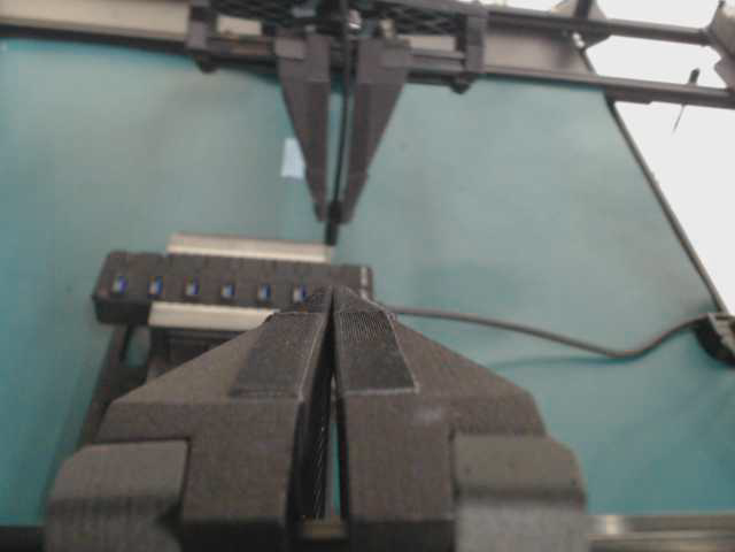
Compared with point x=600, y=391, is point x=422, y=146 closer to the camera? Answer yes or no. No.
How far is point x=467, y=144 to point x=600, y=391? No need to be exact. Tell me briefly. It comes to 300 mm.
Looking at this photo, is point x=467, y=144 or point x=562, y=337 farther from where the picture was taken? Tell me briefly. The farther one is point x=467, y=144.
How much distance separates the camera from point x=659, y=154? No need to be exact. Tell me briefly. It's about 725 mm away.
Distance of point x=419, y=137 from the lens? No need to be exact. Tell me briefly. 695 mm from the camera.
